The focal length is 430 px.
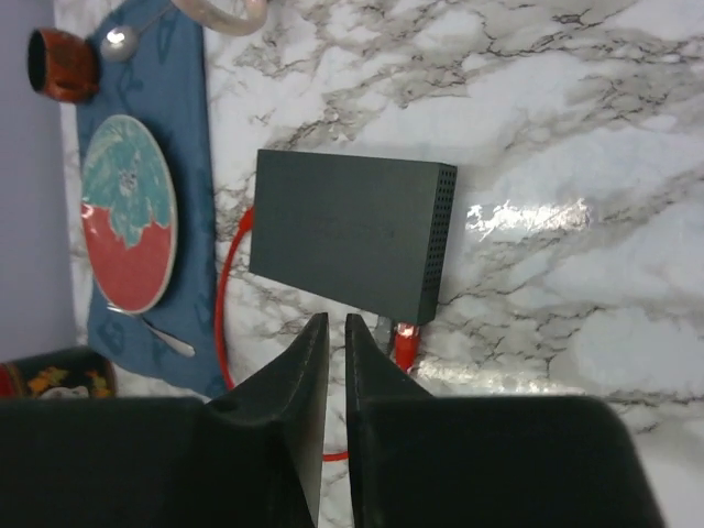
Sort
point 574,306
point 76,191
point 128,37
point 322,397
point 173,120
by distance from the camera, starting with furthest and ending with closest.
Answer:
point 76,191 > point 128,37 > point 173,120 > point 574,306 > point 322,397

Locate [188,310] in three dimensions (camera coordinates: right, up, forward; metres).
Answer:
(-0.169, -0.045, 0.437)

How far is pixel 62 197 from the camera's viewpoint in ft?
2.12

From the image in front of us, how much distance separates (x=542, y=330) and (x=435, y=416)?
23.4cm

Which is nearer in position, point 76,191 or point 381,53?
point 381,53

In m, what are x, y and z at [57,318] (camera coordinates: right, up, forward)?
(-0.455, -0.080, 0.654)

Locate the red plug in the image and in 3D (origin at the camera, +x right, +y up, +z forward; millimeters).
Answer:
(406, 342), at (33, -49, 280)

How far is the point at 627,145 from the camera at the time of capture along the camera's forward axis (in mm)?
212

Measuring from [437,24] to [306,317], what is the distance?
230 mm

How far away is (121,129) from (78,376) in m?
0.32

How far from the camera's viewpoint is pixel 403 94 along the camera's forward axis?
0.28 metres

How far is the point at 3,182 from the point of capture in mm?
594

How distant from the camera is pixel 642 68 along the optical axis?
0.674 ft

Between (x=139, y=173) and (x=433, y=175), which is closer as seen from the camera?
(x=433, y=175)

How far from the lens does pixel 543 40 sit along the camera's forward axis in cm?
23.0

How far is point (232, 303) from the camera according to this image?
41.2 centimetres

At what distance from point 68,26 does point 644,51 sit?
2.252 ft

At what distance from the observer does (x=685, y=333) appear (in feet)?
0.67
